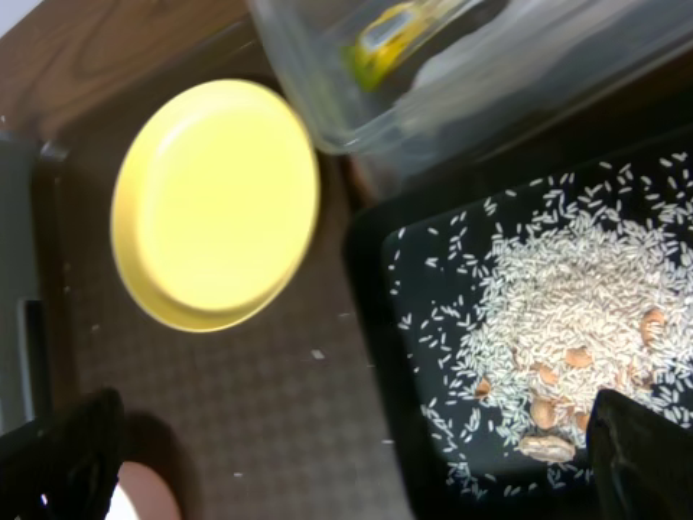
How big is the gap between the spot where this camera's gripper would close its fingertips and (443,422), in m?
0.200

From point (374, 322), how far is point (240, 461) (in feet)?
0.472

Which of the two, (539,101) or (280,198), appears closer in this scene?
(539,101)

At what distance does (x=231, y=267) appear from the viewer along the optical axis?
13.54 inches

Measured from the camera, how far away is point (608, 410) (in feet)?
0.290

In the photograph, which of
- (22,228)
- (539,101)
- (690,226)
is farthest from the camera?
(22,228)

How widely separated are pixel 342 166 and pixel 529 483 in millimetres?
221

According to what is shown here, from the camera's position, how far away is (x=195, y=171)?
1.196 ft

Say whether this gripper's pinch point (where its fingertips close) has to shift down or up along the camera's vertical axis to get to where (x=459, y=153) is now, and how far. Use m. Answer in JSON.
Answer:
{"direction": "up", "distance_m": 0.099}

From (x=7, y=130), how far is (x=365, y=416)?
0.471 metres

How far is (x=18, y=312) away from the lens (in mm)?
439

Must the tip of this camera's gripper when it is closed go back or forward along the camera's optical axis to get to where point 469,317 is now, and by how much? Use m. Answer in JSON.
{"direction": "forward", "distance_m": 0.180}

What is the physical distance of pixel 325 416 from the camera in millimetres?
306

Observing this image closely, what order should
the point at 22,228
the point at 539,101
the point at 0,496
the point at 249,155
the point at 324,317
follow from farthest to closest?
the point at 22,228 > the point at 249,155 > the point at 324,317 > the point at 539,101 > the point at 0,496

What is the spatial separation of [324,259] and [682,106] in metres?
0.219

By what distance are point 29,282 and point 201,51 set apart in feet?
0.924

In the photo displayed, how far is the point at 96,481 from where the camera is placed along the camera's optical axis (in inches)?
3.40

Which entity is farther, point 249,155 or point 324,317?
point 249,155

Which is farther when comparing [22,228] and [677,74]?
[22,228]

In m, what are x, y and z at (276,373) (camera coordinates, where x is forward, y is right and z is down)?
(0.324, -0.048, 0.078)

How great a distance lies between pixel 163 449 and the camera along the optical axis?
1.174 ft

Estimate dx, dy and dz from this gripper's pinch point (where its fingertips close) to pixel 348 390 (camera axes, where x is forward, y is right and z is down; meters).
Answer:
(0.206, 0.001, 0.049)

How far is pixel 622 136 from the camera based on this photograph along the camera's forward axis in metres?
0.250

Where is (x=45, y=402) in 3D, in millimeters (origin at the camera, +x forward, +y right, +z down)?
(418, -269, 127)

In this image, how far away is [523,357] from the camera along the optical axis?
26.1 cm

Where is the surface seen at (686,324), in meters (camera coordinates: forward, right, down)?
(0.230, 0.170, 0.032)

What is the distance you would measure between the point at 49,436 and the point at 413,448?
231mm
